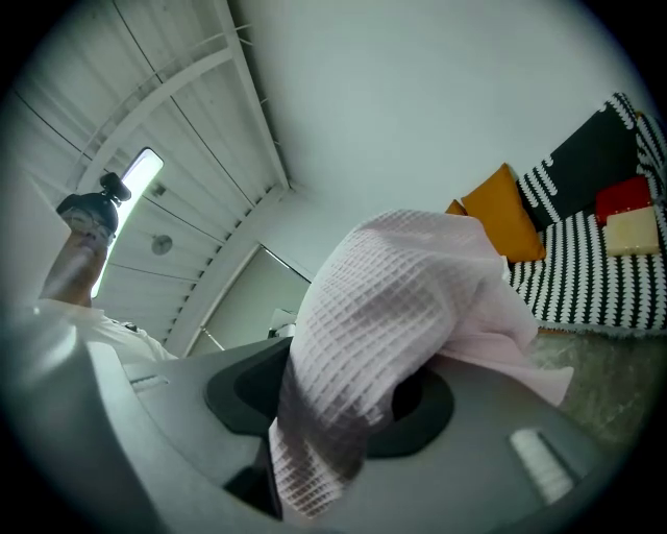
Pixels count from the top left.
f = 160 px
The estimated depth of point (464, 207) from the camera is 0.93 meters.
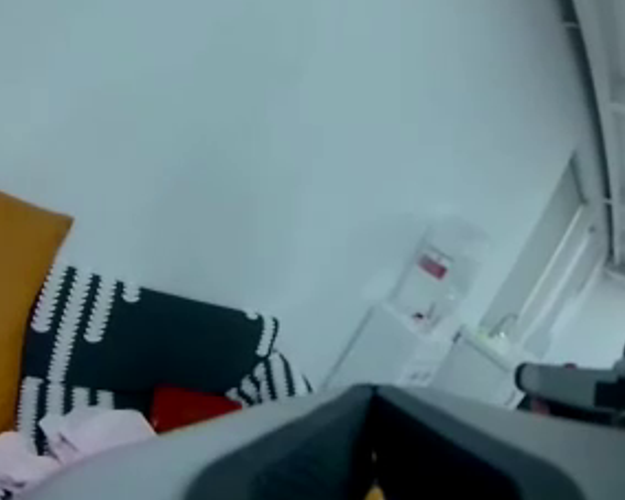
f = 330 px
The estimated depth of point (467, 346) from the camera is 2.28 meters.
